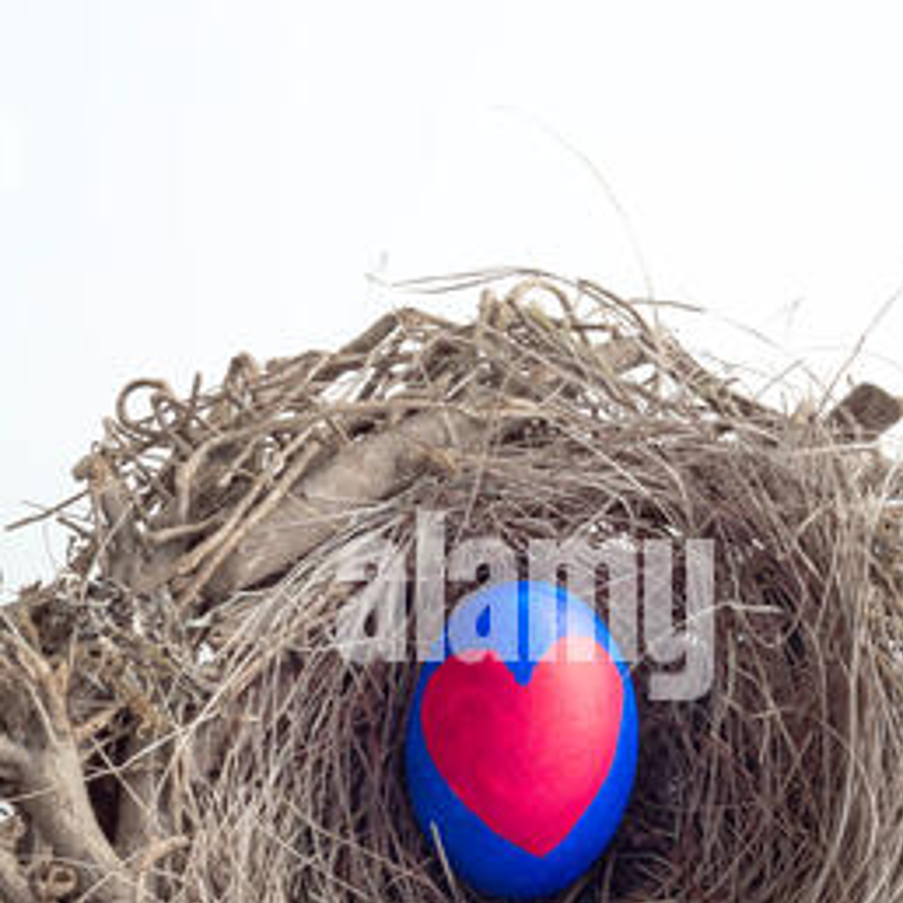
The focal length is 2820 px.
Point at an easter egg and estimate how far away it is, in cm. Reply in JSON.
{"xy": [523, 740], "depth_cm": 50.5}
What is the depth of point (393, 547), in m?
0.521
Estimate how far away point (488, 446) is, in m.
0.522
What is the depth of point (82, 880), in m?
0.463
